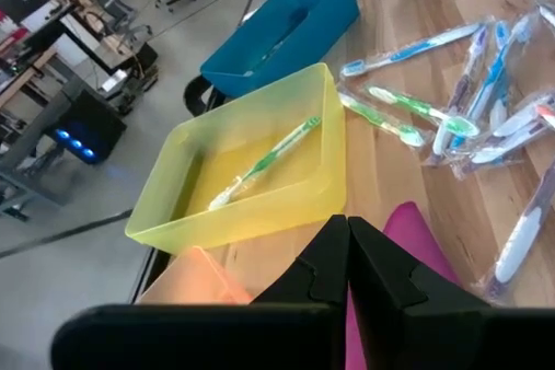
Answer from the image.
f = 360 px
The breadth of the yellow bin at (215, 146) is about 11.0 inches.
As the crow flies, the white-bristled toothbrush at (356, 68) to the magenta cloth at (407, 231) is 11.2 inches.
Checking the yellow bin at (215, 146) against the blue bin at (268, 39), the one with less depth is the yellow bin.
